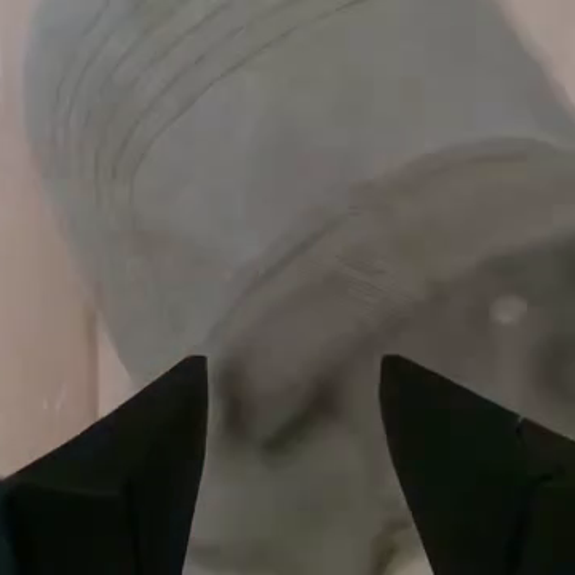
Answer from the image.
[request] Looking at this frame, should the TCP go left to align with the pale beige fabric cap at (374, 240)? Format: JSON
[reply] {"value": false}
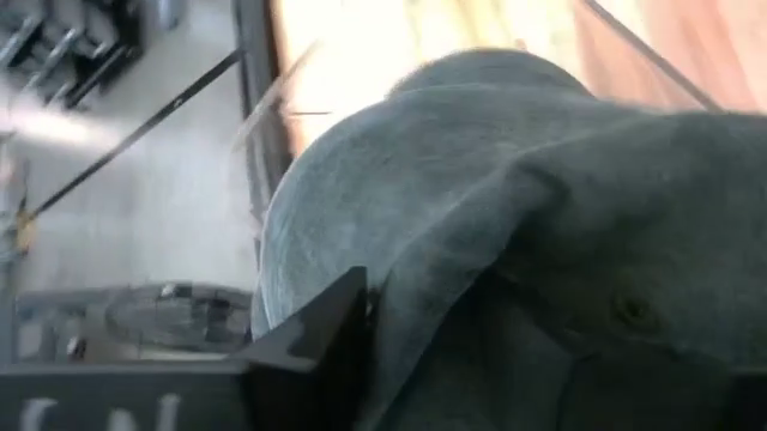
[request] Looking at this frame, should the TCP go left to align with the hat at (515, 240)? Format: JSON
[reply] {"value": false}
